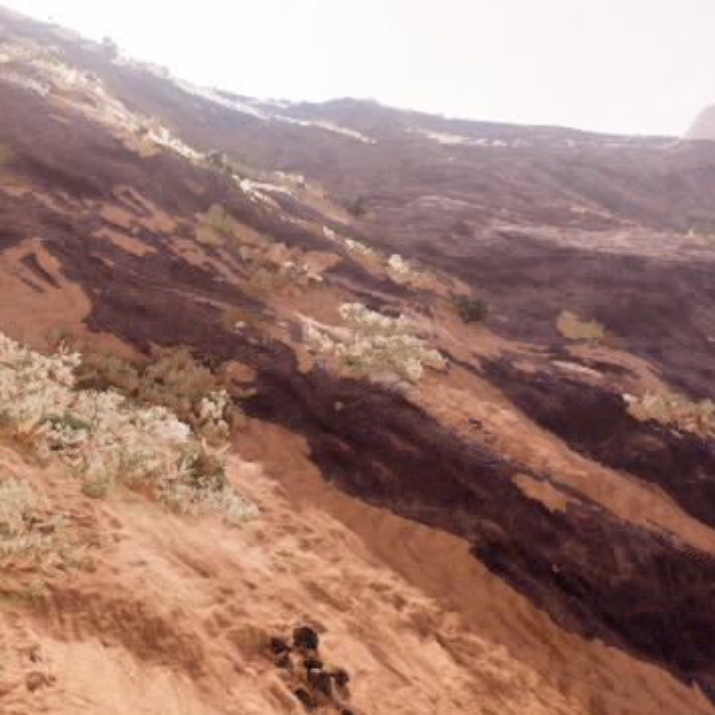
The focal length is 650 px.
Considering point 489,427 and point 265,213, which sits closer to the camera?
point 489,427

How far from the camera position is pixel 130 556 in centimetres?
366

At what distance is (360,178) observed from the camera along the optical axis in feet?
78.1

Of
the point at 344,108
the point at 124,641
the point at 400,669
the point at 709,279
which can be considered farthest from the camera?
the point at 344,108

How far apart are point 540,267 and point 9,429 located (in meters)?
14.5

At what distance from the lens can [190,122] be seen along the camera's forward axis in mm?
22885

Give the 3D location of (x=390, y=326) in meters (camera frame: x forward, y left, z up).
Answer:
(10.65, -0.48, 0.56)

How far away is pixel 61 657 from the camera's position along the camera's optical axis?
8.56ft

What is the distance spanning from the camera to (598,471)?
30.0 ft

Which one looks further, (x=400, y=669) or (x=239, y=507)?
(x=239, y=507)

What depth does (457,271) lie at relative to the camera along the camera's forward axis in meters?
15.7

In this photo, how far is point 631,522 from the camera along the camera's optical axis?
7968 mm

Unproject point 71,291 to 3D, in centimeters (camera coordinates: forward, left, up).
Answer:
(794, 372, 86)

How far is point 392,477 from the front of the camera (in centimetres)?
719

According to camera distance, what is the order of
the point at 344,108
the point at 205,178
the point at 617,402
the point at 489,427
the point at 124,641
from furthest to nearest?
the point at 344,108
the point at 205,178
the point at 617,402
the point at 489,427
the point at 124,641

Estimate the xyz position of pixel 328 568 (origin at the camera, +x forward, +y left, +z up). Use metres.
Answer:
(5.08, 0.26, -1.56)

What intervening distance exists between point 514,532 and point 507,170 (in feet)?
75.9

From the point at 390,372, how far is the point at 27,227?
556 centimetres

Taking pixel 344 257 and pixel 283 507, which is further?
pixel 344 257

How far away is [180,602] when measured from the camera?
3.52m

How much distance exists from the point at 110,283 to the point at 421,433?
4533 mm

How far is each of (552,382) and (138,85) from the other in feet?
62.6

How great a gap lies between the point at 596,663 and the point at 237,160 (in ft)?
63.2
